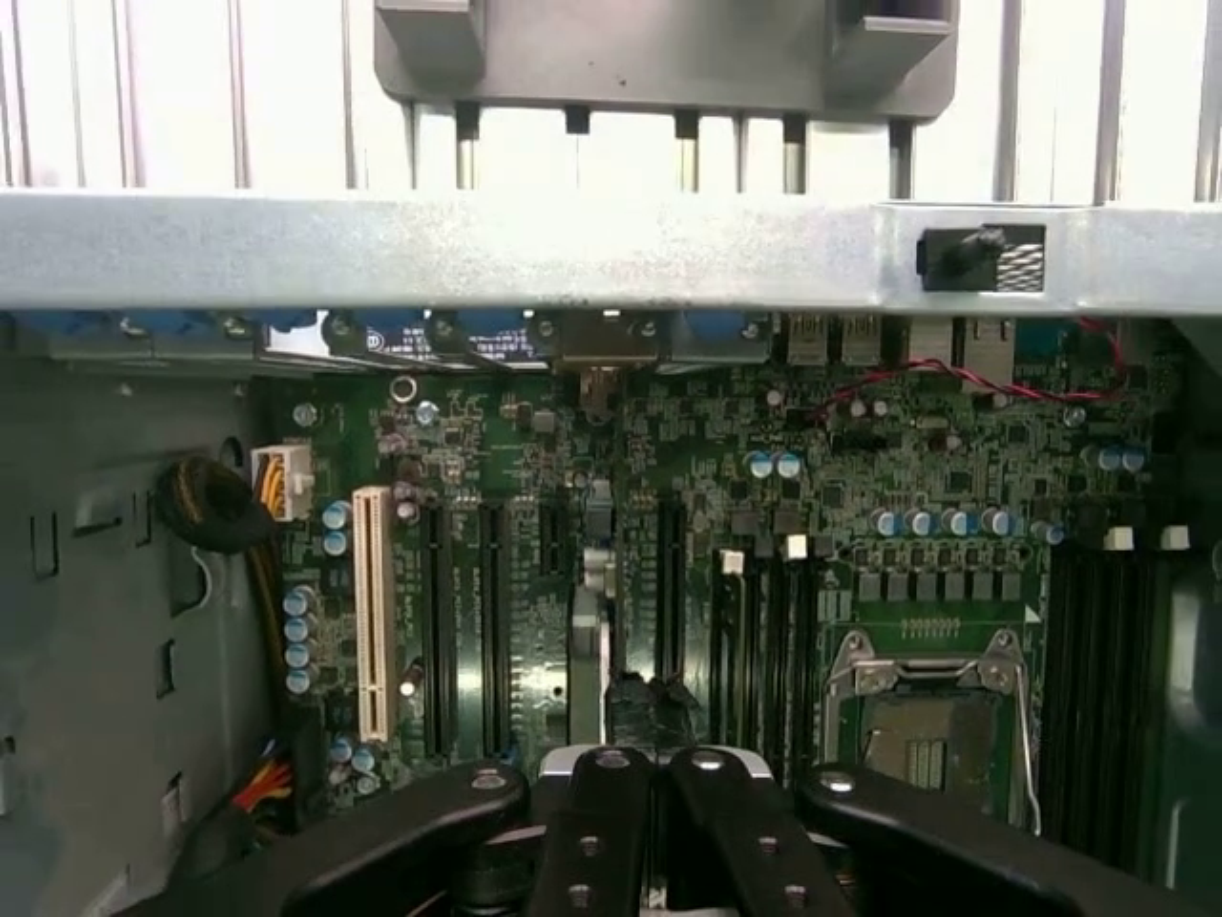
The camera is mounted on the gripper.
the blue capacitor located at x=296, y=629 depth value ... 10.1 in
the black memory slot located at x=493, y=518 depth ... 10.3 in
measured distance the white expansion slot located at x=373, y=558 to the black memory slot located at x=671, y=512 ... 4.0 in
